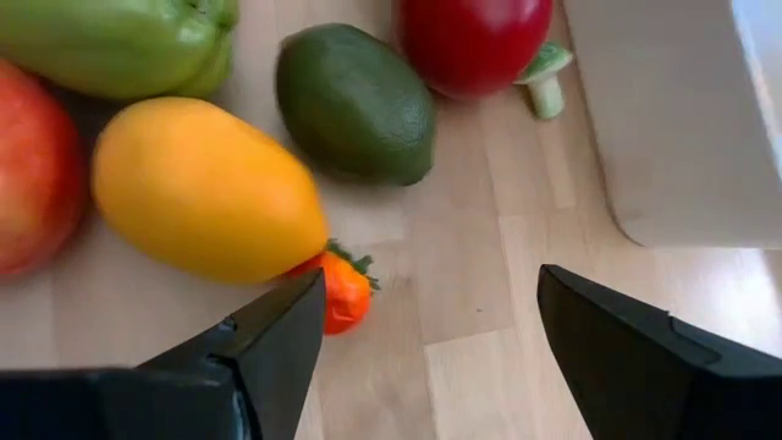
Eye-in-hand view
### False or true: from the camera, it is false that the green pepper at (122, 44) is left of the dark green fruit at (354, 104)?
False.

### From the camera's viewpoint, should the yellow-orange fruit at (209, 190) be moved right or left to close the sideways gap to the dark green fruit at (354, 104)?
Right.

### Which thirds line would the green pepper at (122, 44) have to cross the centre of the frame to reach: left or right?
Right.

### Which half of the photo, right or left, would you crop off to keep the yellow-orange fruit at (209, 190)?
Right.

